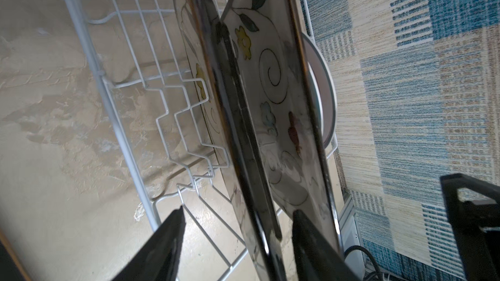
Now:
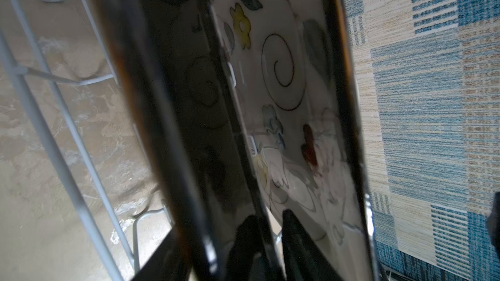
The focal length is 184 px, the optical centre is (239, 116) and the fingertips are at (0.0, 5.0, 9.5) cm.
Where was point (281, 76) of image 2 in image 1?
[272, 79]
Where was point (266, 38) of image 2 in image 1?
[261, 51]
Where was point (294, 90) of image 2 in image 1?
[281, 88]
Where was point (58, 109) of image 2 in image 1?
[98, 106]
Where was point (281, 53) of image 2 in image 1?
[272, 62]
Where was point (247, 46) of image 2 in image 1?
[248, 57]
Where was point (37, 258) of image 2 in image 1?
[78, 226]
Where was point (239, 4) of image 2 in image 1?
[242, 27]
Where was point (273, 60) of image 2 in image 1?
[267, 67]
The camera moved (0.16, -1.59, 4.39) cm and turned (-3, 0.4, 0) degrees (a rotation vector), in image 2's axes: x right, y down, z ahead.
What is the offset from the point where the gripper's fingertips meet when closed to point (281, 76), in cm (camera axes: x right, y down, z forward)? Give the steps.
In image 1: (272, 79)
Lens distortion: small
With the camera's turn undone = (272, 79) rotated by (3, -0.4, 0) degrees = (271, 69)
Shift in x = 271 - 281 = -10 px
Pixels from centre = 271 - 239 = 32 px
Depth = (focal length × move right - pixels from centre × move ahead) / shift = (184 × 0.16 - 32 × 4.39) / (-10) = (29.44 - 140.48) / (-10) = -111.04 / (-10) = 11.1 cm
Right of the camera = (x - centre x) × depth / focal length = (281 - 239) × 11.1 / 184 = 2.5 cm
Down from the camera = (y - centre y) × depth / focal length = (76 - 116) × 11.1 / 184 = -2.4 cm
Offset = (right, down, depth) - fingertips = (2.5, -2.4, 11.1) - (0.0, 5.0, 9.5) = (2.5, -7.4, 1.6) cm
Between the fingers? no
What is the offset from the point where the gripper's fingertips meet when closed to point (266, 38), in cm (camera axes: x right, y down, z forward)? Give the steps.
In image 1: (261, 51)
Lens distortion: small
With the camera's turn undone = (261, 51) rotated by (3, -0.4, 0) degrees = (260, 40)
Shift in x = 260 - 266 = -6 px, too small to triangulate
Depth ≈ 11.5 cm
Right of the camera ≈ 1.6 cm
Down from the camera ≈ -4.6 cm
Offset = (right, down, depth) - fingertips = (1.6, -4.6, 11.5) - (0.0, 5.0, 9.5) = (1.6, -9.6, 2.0) cm
Between the fingers? no
